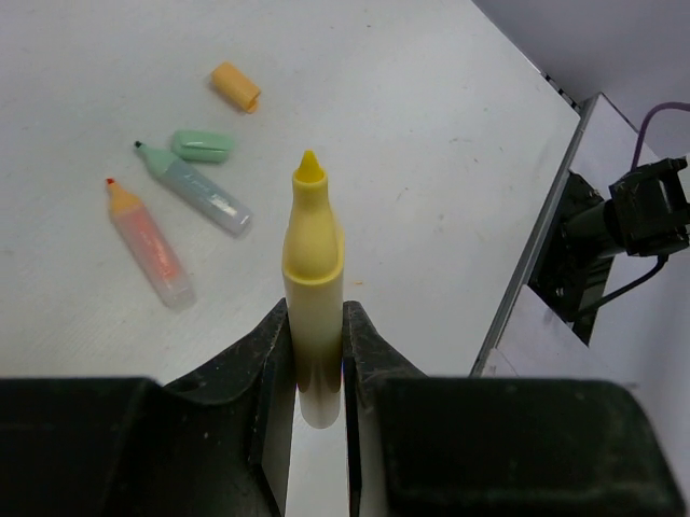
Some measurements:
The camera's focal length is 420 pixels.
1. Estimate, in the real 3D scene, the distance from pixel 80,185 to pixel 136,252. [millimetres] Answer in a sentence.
The Euclidean distance from pixel 80,185 to pixel 136,252 measures 64mm.
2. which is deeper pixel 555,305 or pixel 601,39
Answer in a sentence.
Of the pair pixel 555,305 and pixel 601,39, the one farther out is pixel 601,39.
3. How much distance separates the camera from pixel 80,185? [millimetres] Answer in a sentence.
The z-distance from the camera to pixel 80,185 is 302mm.
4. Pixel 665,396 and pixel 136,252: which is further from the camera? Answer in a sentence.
Of pixel 665,396 and pixel 136,252, the one with the larger depth is pixel 665,396.
